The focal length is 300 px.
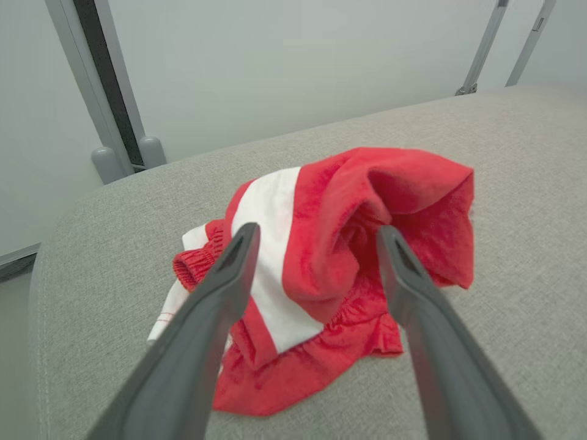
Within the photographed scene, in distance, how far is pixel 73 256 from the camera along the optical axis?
0.263 metres

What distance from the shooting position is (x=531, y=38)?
0.778m

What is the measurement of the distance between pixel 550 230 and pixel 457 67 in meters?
0.852

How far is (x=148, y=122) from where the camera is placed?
56.8cm

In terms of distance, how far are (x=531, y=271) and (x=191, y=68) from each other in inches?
22.88

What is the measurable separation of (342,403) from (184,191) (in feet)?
0.775

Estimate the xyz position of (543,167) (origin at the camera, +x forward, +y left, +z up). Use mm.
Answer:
(321, -294, 63)

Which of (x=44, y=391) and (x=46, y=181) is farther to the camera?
(x=46, y=181)

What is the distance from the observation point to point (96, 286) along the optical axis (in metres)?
0.233

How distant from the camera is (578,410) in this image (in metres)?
0.149

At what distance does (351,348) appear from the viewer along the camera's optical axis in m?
0.159

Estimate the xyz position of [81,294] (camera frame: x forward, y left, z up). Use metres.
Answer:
(0.231, 0.157, -0.056)

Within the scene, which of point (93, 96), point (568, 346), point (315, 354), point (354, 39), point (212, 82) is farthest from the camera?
point (354, 39)

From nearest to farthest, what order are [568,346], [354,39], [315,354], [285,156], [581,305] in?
1. [315,354]
2. [568,346]
3. [581,305]
4. [285,156]
5. [354,39]

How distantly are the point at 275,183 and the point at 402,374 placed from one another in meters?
0.131

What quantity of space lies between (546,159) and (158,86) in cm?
60.2

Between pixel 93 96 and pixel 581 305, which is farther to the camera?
pixel 93 96

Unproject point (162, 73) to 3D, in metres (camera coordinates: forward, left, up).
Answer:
(0.524, 0.223, 0.252)

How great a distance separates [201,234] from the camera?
21.7 centimetres

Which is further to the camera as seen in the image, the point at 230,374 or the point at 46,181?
the point at 46,181

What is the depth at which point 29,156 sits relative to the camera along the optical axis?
0.501 metres

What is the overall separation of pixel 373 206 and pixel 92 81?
0.544 m

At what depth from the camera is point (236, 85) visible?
1.967 feet
